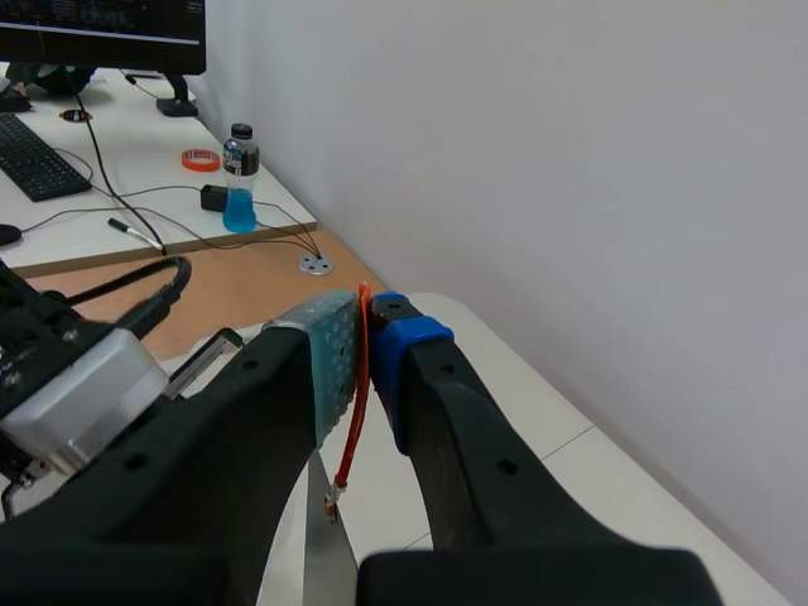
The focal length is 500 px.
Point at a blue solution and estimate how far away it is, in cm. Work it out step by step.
Position in the image: (240, 215)
Opposite edges: (239, 190), (239, 232)
Size in the image = 232 − 190 = 42 px
Actual size ≈ 9.0 cm
Distance = focal length × actual size / size in the image = 500 × 9.0 / 42 = 107.1 cm
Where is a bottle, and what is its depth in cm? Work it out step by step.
Position in the image: (243, 154)
Opposite edges: (241, 124), (241, 231)
Size in the image = 231 − 124 = 107 px
Actual size ≈ 22.3 cm
Distance = focal length × actual size / size in the image = 500 × 22.3 / 107 = 104.2 cm
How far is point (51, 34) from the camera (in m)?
1.060
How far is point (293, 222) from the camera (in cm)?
111.8
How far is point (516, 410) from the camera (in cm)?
54.1
